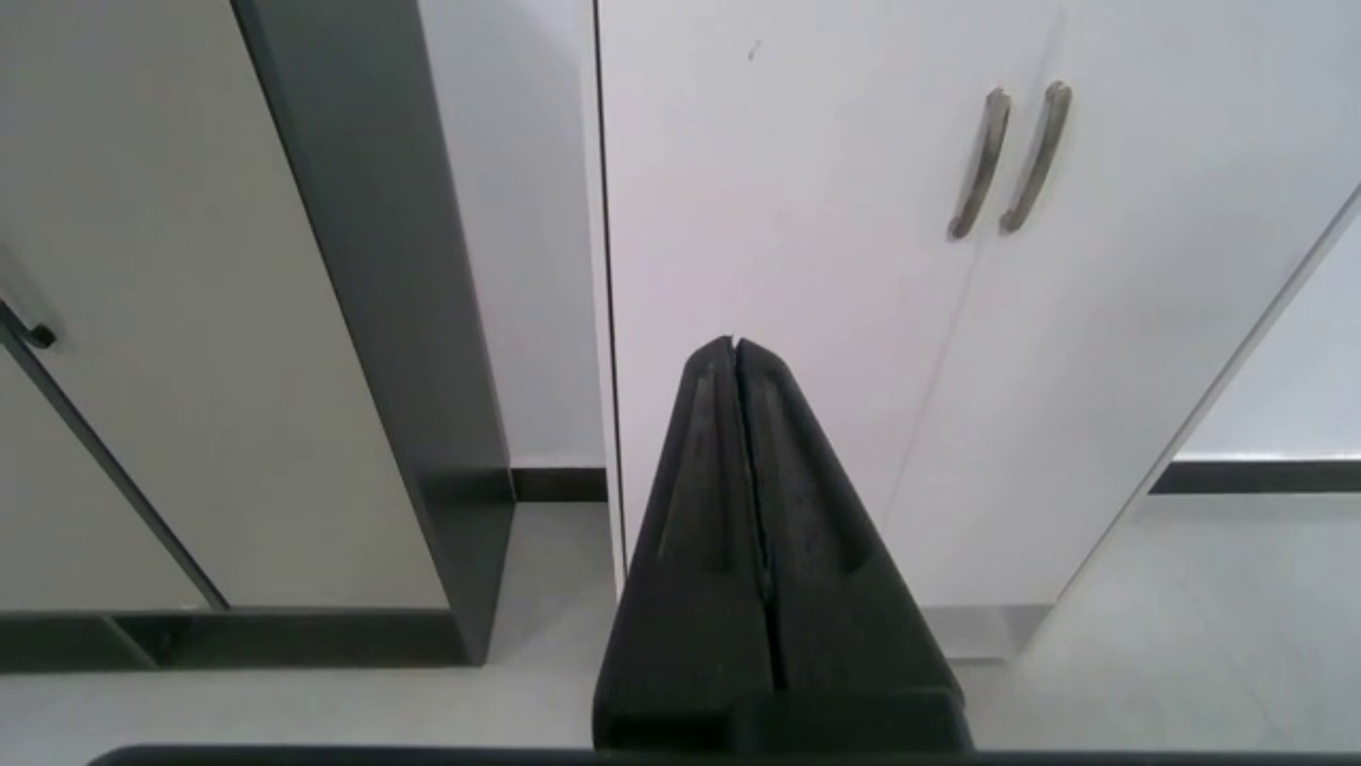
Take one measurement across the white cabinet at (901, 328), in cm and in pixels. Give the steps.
Physical span ≈ 47.3 cm
Endpoints: (615, 328), (1251, 328)
Span in the image = 1251 - 615 = 636 px
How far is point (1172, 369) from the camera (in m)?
0.552
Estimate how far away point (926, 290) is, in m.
0.484
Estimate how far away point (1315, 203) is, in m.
0.457
